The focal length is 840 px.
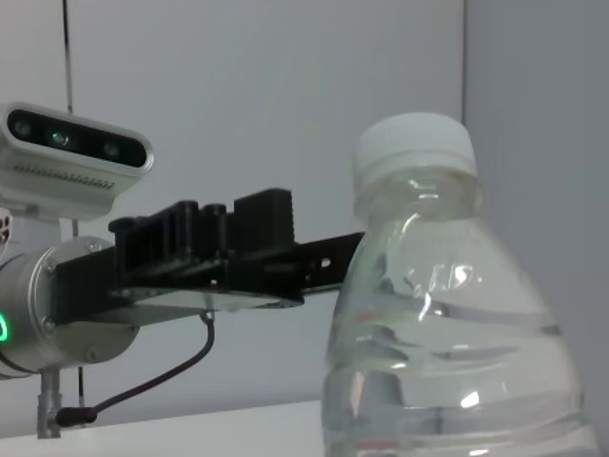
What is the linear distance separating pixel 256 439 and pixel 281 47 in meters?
0.370

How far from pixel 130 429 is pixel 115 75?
329mm

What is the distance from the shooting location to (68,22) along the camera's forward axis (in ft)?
2.432

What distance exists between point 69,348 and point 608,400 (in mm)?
496

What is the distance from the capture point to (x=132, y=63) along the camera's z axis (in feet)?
2.515

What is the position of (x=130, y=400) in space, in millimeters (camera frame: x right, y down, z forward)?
(-169, 168, 815)

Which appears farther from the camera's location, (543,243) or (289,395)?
(289,395)

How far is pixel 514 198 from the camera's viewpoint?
0.801 metres

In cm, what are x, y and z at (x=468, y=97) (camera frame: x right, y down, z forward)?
(16.7, -13.4, 86.6)

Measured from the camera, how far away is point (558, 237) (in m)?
0.744

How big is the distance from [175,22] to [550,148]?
35.8 centimetres

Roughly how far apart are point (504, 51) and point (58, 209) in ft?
1.708

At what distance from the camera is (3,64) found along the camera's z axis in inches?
28.63

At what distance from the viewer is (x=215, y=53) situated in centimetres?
79.1

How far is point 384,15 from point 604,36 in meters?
0.237

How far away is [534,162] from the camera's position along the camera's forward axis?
2.526ft

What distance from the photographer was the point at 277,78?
0.814 metres

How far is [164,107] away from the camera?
782mm

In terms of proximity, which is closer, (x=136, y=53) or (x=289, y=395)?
(x=136, y=53)

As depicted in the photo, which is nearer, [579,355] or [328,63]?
[579,355]

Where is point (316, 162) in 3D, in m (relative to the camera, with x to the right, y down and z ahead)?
(0.012, -0.066, 0.838)
